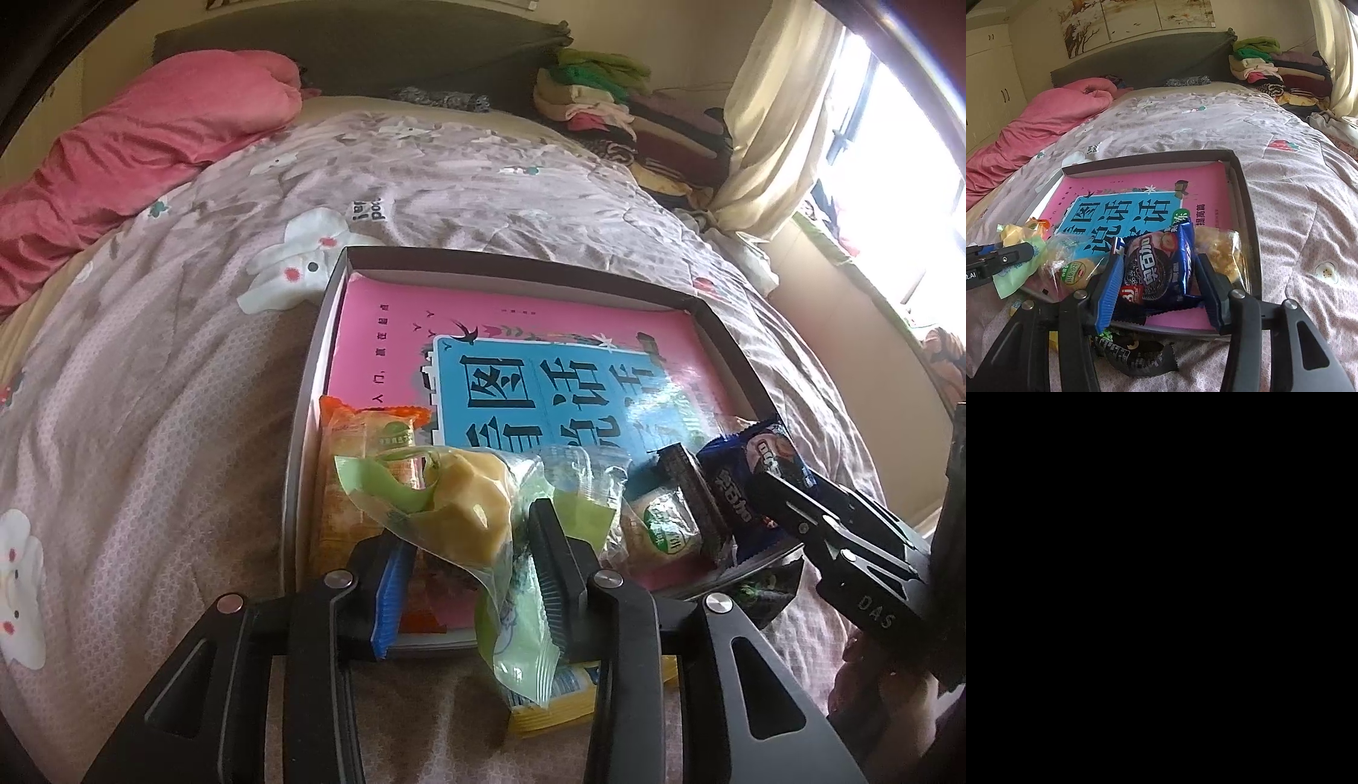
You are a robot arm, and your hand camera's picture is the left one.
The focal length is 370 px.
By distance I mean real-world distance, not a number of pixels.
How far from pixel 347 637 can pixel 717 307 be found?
0.467 metres

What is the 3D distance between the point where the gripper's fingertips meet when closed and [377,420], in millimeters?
54

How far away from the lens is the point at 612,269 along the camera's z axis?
0.356 meters

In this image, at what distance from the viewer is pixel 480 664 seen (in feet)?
0.393

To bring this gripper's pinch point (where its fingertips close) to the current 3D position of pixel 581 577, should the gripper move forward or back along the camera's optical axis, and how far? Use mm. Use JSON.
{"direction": "back", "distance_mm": 50}

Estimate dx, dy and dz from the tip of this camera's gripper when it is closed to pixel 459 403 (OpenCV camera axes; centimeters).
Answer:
(-0.8, -4.0, 6.4)

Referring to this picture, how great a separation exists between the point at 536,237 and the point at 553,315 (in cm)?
15.4

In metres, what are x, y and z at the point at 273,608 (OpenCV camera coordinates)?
(-0.047, 0.045, 0.068)

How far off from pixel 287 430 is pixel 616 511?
15.1 centimetres

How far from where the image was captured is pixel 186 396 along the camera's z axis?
0.150 meters

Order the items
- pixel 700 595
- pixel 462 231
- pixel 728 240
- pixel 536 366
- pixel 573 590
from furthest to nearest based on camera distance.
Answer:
pixel 728 240
pixel 462 231
pixel 536 366
pixel 700 595
pixel 573 590

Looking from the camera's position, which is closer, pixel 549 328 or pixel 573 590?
pixel 573 590

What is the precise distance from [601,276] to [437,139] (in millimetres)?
536

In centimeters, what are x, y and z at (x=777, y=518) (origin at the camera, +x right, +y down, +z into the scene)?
(14.6, 5.1, 13.1)

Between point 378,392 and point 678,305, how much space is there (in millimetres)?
259

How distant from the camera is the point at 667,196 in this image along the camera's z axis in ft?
4.265

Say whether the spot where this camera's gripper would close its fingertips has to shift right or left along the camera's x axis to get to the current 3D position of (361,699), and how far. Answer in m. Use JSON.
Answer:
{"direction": "left", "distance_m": 0.041}

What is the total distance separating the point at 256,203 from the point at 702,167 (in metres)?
1.860

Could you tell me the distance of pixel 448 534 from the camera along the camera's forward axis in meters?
0.096

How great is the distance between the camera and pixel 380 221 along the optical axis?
11.52 inches

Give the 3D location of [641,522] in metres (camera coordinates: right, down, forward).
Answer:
(0.070, 0.046, 0.142)

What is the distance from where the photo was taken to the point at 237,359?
0.172m

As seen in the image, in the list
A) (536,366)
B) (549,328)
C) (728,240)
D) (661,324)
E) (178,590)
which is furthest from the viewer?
(728,240)

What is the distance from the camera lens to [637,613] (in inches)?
2.48

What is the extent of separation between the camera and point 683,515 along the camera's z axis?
148 mm

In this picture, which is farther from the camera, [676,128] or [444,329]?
[676,128]
